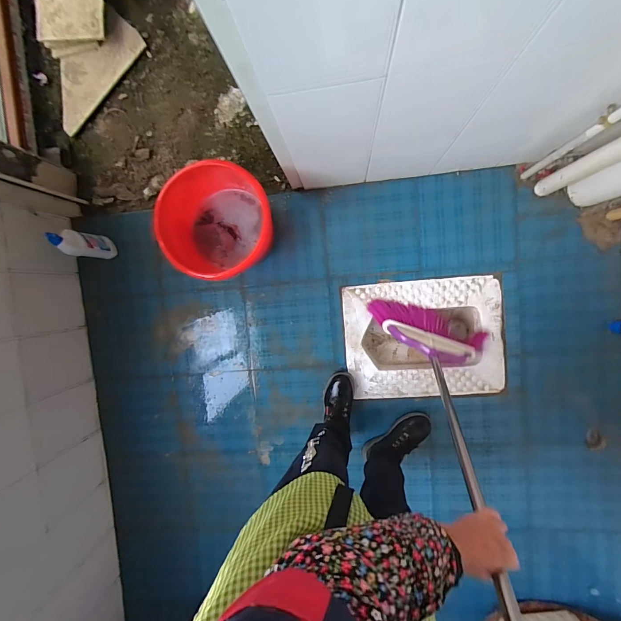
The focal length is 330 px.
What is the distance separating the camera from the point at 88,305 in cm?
117.4

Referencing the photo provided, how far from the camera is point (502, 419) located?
1.051 m

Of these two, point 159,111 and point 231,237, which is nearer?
point 231,237

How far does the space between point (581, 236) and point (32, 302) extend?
1.744m

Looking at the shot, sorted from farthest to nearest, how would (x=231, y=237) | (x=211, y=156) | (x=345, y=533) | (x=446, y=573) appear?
(x=211, y=156) > (x=231, y=237) > (x=446, y=573) > (x=345, y=533)

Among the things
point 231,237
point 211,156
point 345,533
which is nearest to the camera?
point 345,533

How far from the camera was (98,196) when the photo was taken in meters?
1.184

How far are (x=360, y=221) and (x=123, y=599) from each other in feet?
5.172

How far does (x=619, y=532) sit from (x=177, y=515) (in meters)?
1.469

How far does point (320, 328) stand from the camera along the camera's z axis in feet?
3.637

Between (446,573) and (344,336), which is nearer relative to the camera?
(446,573)

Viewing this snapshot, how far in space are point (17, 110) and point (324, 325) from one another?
4.554 ft

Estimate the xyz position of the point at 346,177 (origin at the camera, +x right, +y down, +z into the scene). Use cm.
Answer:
(11.3, -42.0, 103.9)

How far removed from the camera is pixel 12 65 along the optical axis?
3.917ft

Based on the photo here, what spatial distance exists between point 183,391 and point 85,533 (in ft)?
1.911

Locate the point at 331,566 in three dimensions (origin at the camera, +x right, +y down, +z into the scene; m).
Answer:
(0.017, 0.209, 0.269)

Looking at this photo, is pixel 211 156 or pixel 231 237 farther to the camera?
pixel 211 156

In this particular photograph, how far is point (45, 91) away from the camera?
4.111 ft

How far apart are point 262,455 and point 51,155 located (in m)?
1.326

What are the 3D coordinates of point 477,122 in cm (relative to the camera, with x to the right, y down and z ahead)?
(44.1, -49.6, 87.7)

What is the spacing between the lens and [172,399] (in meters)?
1.183

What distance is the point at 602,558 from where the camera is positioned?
41.09 inches

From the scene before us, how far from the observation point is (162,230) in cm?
84.8
